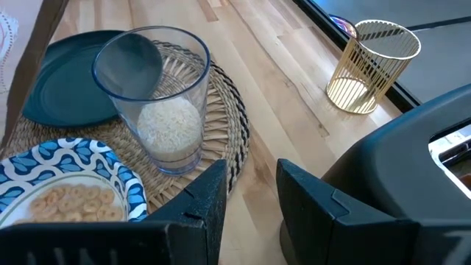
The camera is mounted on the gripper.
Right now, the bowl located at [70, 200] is 24.8 centimetres from the gripper tips.
